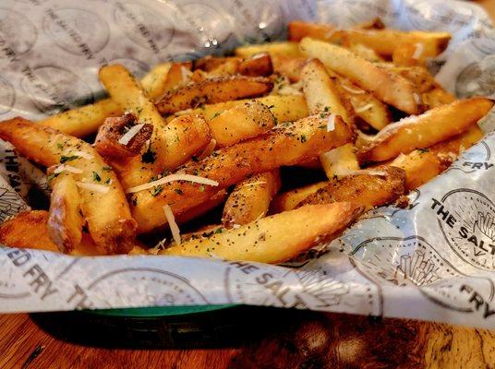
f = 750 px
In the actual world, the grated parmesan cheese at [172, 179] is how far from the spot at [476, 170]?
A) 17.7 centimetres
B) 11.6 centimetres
B

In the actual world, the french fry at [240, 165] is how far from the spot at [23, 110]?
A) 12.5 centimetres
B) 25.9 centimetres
A

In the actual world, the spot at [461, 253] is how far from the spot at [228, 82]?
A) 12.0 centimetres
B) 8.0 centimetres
A

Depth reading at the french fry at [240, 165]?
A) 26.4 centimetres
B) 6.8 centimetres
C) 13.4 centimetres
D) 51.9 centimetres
A

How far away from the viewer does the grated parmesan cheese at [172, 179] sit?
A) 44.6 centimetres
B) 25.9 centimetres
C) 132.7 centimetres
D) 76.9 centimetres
B

